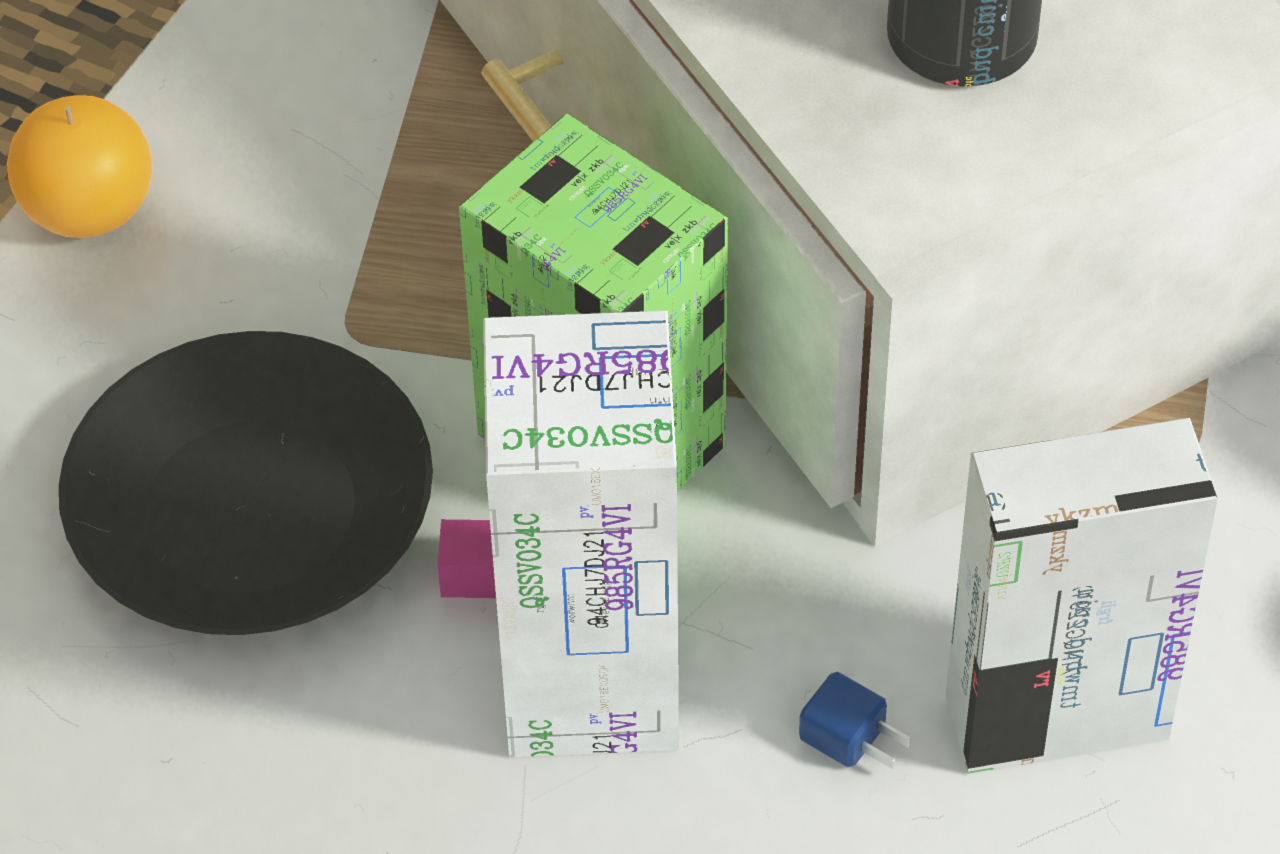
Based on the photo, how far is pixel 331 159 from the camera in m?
1.741

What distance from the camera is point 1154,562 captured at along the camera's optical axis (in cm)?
142.4

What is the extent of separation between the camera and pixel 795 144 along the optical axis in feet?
4.951

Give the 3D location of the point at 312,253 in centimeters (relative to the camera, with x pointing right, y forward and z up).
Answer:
(-15.6, 170.7, 8.2)

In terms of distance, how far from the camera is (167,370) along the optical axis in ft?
5.379

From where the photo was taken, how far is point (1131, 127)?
4.961 feet

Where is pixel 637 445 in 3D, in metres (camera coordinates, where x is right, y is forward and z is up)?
(-0.001, 1.378, -0.007)

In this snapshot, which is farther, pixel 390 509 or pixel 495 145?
pixel 495 145

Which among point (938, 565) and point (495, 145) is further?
point (495, 145)

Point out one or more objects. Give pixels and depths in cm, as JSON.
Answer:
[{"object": "charger", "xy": [847, 721], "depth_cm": 152.0}, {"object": "box", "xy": [584, 530], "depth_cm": 140.4}]

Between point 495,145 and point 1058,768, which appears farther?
point 495,145

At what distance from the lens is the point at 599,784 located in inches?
60.27

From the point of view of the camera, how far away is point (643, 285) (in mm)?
1482

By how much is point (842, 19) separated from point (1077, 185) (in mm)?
134

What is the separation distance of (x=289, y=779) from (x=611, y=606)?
18.1 centimetres

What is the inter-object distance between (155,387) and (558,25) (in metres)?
0.247

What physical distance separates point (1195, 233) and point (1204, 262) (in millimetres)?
27

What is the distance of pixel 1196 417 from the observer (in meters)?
1.642
